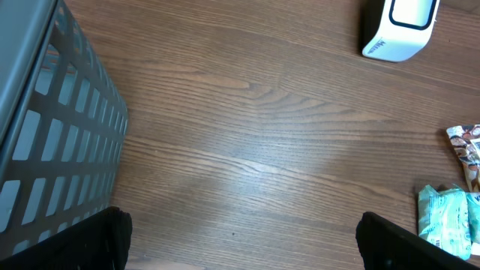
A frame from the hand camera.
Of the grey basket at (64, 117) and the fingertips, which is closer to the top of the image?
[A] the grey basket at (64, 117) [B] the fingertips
[A]
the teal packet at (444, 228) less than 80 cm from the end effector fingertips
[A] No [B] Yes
[B]
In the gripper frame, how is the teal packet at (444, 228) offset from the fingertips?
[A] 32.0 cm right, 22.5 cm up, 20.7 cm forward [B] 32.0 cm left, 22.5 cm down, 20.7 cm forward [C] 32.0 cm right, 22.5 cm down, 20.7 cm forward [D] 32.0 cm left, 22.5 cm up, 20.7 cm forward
[C]
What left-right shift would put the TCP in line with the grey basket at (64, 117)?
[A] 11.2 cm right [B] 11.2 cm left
[B]
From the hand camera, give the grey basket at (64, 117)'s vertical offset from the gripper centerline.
1.5 cm up
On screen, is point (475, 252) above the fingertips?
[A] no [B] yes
[A]
